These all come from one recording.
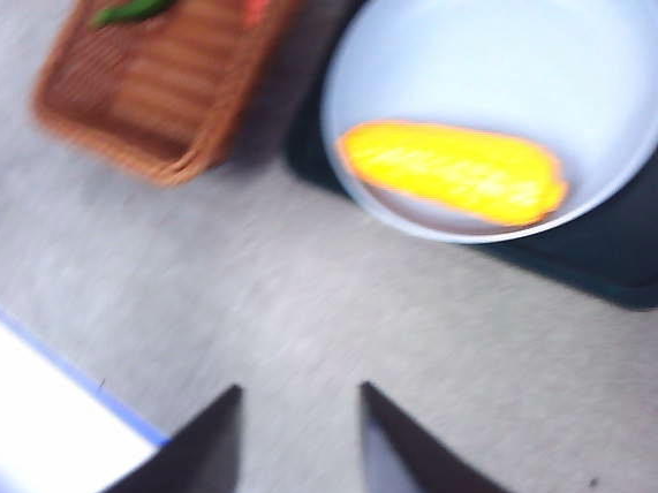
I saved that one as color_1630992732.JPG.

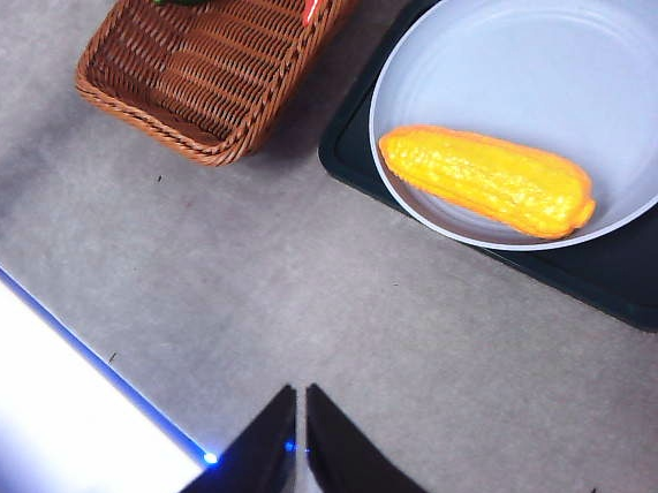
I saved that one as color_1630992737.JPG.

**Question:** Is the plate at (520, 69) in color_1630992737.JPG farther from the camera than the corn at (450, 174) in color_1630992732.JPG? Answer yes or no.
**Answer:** yes

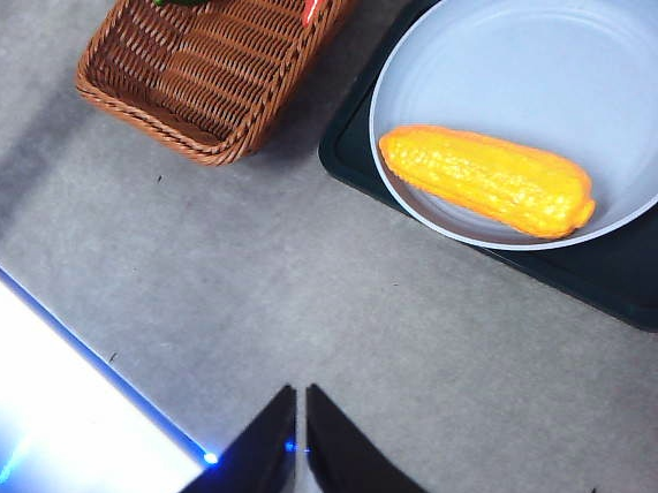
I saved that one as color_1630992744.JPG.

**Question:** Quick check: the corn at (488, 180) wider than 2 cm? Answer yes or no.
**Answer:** yes

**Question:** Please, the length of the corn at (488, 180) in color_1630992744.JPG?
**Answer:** 13.7 cm

